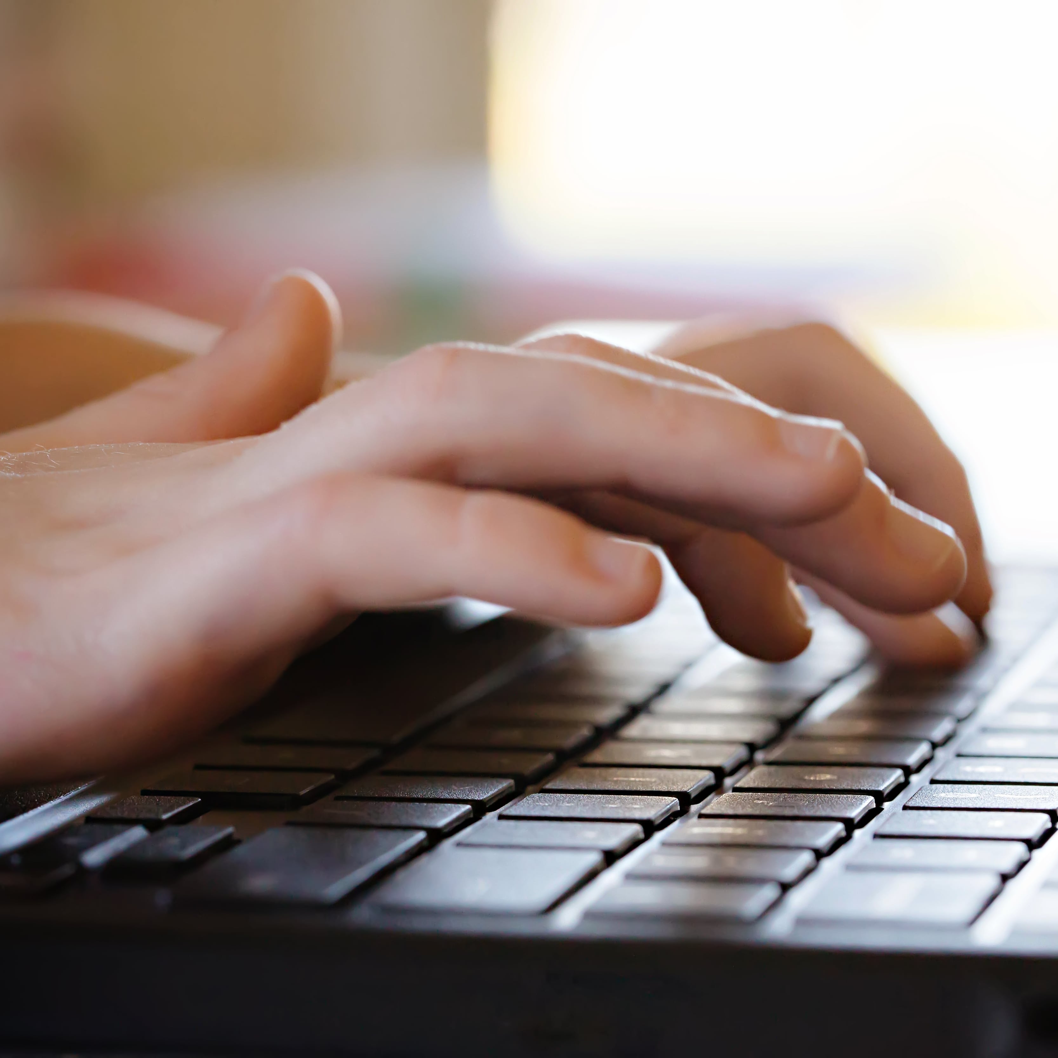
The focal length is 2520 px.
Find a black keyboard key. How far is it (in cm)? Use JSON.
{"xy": [299, 865], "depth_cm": 27.7}
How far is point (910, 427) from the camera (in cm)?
39.7
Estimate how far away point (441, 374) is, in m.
0.297
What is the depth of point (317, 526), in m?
0.291
